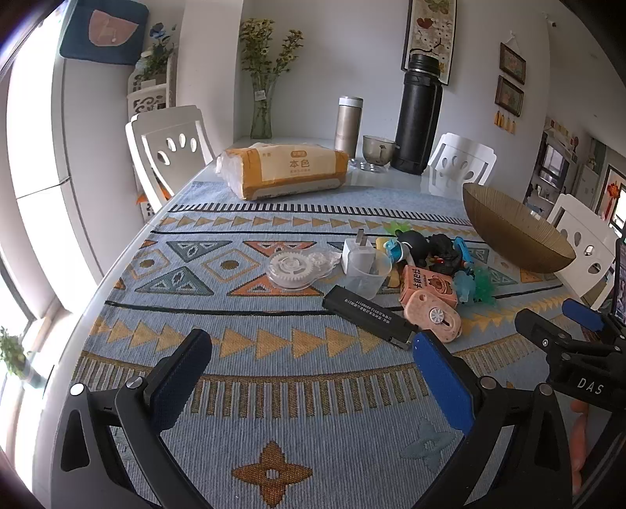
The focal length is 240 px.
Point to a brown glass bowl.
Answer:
(517, 245)

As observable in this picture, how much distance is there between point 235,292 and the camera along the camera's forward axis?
0.206 metres

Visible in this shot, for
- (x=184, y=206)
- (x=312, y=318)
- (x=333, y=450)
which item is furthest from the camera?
(x=184, y=206)

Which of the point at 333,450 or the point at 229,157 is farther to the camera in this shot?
the point at 229,157

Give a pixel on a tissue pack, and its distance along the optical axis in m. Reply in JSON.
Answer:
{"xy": [286, 170], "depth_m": 0.354}

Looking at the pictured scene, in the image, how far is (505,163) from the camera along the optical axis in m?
1.049

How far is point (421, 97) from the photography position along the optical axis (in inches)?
19.69

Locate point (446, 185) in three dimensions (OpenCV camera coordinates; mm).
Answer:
(416, -234, 625)

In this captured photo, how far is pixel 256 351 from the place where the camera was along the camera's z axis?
6.39 inches

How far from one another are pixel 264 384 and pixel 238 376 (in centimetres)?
1.8

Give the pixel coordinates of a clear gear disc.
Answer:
(292, 268)

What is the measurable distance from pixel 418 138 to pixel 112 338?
2.502ft

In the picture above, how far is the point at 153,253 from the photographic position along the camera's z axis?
9.30 inches

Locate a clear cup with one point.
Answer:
(366, 272)

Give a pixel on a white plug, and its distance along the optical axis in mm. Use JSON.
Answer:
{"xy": [356, 251], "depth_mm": 226}

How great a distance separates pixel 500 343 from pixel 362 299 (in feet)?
0.509

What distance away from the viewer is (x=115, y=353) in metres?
0.133

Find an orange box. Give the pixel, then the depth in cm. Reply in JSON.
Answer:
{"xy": [429, 288], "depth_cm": 20.5}

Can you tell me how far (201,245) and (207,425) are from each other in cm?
19.7

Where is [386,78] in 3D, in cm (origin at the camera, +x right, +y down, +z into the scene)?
(33.8, -80.8, 79.9)

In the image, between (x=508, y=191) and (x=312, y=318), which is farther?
(x=508, y=191)

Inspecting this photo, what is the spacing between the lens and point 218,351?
6.21 inches

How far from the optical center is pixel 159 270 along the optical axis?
0.216 meters
